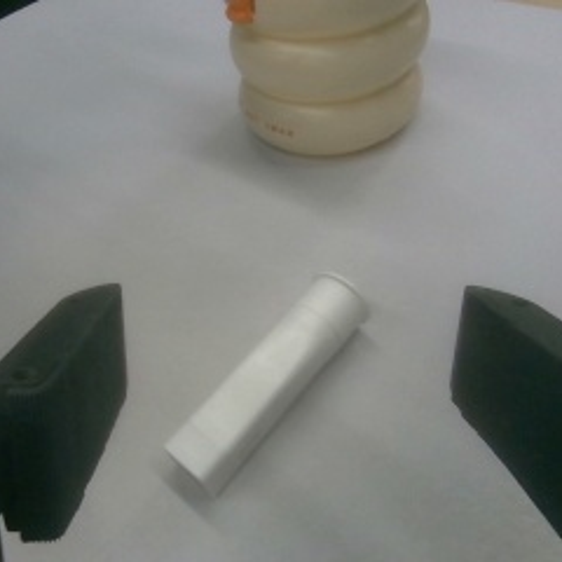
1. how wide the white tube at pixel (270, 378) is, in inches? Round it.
1 inch.
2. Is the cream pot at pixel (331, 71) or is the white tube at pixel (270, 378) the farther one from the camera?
The cream pot.
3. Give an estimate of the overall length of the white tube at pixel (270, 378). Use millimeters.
94 millimeters.
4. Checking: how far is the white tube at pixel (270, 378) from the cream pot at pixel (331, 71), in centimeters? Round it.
15 centimeters.
